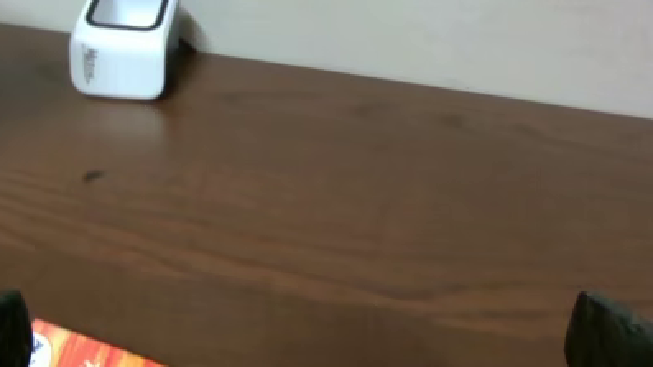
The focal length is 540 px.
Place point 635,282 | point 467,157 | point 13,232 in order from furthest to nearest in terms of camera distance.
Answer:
point 467,157 > point 635,282 > point 13,232

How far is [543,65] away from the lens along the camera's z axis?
22.85 inches

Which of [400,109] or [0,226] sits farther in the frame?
[400,109]

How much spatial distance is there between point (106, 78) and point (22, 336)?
1.404 ft

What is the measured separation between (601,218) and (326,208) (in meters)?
0.221

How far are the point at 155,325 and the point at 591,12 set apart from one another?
0.508 m

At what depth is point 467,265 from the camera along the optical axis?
1.210 feet

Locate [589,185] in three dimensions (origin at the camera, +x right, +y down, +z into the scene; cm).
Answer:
(22.7, 0.1, 47.6)

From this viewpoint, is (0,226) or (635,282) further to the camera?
(635,282)

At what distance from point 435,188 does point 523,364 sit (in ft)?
0.537

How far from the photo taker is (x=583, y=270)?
0.381 m

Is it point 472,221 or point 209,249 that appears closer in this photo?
point 209,249

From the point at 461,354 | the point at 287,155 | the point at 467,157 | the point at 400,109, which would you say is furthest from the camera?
the point at 400,109

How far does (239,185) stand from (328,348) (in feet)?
0.509

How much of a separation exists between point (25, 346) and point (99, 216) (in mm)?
279

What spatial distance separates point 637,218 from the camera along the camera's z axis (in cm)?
44.5

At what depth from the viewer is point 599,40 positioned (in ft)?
1.838

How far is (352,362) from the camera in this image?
292mm

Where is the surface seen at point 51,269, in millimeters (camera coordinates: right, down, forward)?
(-164, 51, 312)

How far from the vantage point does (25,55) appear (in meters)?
0.541

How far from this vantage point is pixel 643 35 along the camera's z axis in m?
0.553

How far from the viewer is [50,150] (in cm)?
40.8

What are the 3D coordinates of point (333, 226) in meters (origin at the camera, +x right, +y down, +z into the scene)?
(0.004, 0.030, 0.383)
